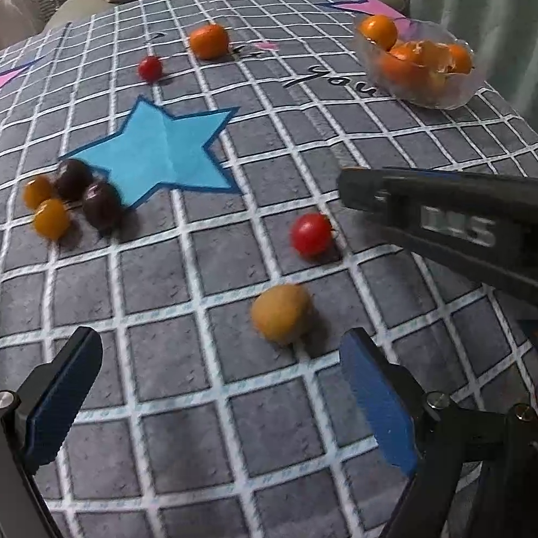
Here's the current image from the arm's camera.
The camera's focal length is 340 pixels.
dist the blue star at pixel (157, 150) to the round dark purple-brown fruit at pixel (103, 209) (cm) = 6.7
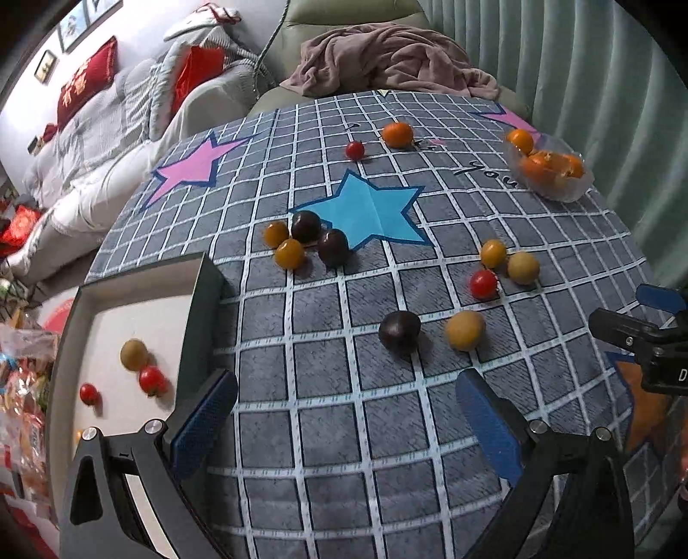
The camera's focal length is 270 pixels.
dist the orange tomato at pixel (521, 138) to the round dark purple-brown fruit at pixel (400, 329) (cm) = 27.7
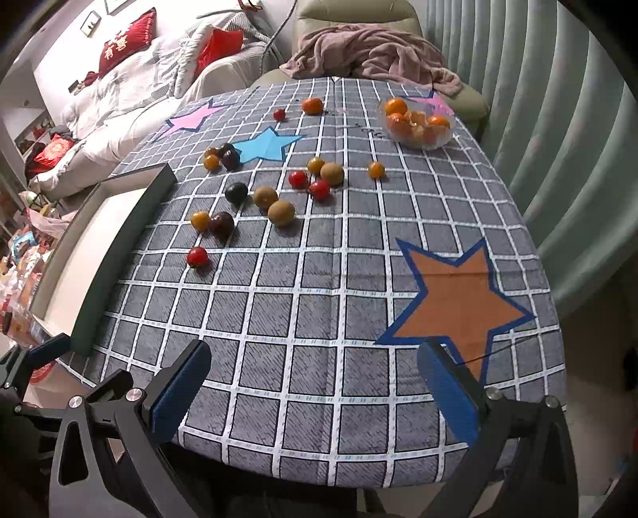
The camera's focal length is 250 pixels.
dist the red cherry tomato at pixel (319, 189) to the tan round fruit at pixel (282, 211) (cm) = 5.0
